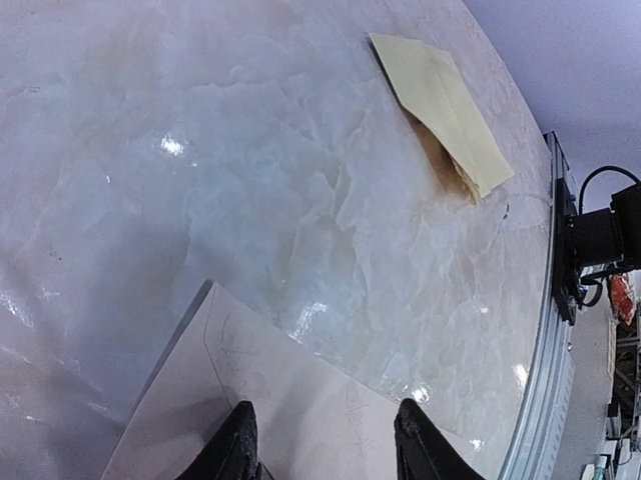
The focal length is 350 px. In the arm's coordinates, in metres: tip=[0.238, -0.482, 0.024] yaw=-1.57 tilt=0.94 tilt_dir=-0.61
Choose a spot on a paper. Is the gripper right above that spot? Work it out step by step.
Paper: pixel (426, 79)
Going straight down, the gripper lands at: (293, 406)
Gap right in the image: about 0.095 m
Gap up in the image: about 0.176 m
Image right, in the arm's axes = (cos(yaw), sin(yaw)) = (cos(-1.57), sin(-1.57)) = (0.001, -1.000)
Image up, in the arm's axes = (-sin(yaw), cos(yaw)) = (1.000, 0.001)
Move = gap right * image right + gap up * image up = 0.095 * (0.001, -1.000) + 0.176 * (1.000, 0.001) = (0.176, -0.095) m
Goal = tip + move = (0.238, -0.482) + (0.176, -0.095) = (0.414, -0.577) m
Distance to move = sqrt(0.176^2 + (-0.095)^2) = 0.200 m
Lined up (within 0.02 m)? 0.200 >= 0.02, so no
